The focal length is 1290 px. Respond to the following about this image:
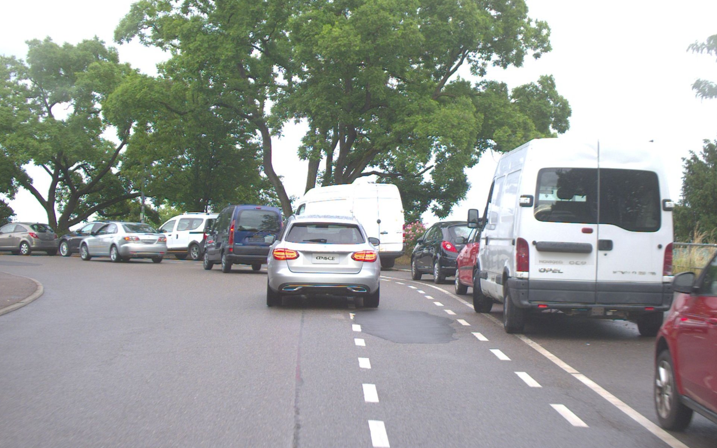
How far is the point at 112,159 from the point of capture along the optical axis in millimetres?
67904

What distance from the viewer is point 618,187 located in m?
18.7

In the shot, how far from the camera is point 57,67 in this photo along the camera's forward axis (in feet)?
204

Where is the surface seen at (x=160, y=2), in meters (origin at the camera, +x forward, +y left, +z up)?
(51.55, 7.95, 8.79)

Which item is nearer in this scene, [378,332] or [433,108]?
[378,332]

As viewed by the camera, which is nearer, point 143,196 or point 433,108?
point 433,108

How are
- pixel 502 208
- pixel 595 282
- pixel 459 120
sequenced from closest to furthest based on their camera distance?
pixel 595 282 → pixel 502 208 → pixel 459 120

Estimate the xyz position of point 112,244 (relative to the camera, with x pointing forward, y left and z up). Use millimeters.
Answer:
(45659, 8716, -721)

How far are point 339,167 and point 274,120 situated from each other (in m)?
3.99

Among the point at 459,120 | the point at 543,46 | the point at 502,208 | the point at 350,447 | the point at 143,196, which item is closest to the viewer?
the point at 350,447

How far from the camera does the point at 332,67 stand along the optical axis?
44.6 m

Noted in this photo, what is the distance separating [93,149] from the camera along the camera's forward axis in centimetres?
5861

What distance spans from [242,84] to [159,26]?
19.1ft

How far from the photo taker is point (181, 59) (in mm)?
48840

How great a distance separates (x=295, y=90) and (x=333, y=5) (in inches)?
168

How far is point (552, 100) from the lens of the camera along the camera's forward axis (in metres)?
49.3

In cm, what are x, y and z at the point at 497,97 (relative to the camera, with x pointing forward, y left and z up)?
(4744, -511, 464)

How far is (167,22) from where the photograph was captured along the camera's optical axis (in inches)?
2077

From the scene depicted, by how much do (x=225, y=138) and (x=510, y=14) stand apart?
1381 cm

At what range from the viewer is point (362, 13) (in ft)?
151

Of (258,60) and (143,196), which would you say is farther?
(143,196)

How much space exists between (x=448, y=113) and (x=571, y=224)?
28945 millimetres

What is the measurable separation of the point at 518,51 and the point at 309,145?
928cm
